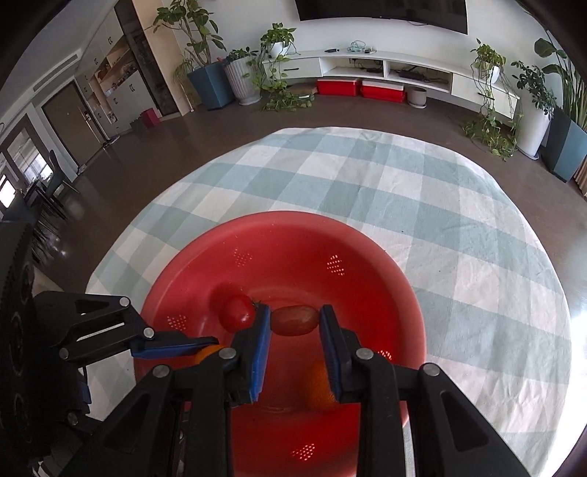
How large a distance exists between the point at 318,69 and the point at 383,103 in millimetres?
569

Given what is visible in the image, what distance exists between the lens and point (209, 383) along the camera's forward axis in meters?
0.062

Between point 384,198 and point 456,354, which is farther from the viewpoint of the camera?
point 384,198

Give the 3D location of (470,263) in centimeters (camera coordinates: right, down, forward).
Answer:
(17.3, 0.8, 17.1)

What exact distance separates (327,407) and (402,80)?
1834mm

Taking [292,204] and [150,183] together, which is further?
[150,183]

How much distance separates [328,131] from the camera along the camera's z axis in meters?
0.335

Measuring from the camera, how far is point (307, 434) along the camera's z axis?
0.375 feet

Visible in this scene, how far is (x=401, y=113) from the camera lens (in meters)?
1.246

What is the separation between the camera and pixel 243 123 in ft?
5.137

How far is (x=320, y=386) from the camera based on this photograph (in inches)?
4.77

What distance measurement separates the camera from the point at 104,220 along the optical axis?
1.387 metres

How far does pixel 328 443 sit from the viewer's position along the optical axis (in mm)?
97

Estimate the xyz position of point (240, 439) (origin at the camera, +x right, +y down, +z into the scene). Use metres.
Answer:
(-0.037, 0.127, 0.114)

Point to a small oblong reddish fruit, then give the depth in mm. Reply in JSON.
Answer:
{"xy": [294, 320], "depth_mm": 115}
